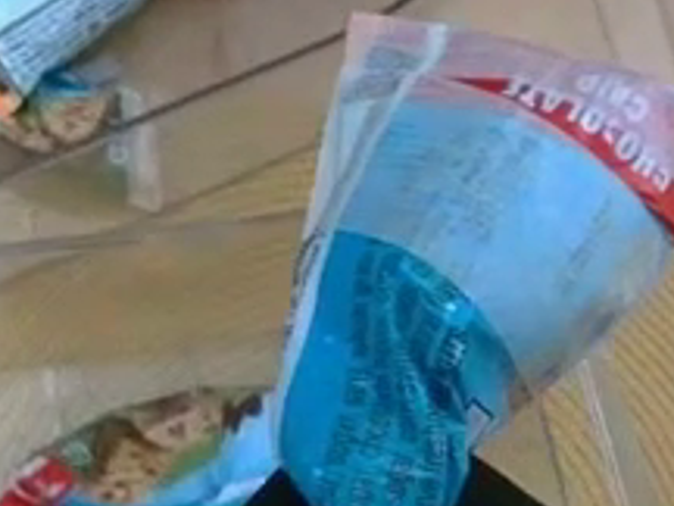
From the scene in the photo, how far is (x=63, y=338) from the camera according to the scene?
13.12 inches

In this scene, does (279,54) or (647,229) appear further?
(279,54)

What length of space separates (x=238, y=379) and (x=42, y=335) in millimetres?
68

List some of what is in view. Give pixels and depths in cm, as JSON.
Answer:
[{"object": "blue-and-white granola bar", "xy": [469, 204], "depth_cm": 9.5}]

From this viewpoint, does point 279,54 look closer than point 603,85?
No

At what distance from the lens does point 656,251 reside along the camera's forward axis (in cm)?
10.0

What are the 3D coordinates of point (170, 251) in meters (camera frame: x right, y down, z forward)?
(-0.059, 0.000, 0.352)

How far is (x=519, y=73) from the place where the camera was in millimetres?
104

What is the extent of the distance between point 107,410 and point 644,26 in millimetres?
271

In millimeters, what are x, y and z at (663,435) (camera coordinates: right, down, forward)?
(115, 65, 362)

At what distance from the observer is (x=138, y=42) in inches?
15.00

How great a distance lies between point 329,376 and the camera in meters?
0.090

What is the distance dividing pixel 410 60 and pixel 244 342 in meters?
0.241

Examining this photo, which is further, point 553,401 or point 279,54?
point 279,54

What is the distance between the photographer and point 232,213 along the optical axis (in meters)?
0.362

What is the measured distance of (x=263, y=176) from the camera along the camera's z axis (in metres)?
0.370

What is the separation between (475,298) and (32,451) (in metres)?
0.259

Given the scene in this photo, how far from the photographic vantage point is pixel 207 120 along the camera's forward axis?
374 mm
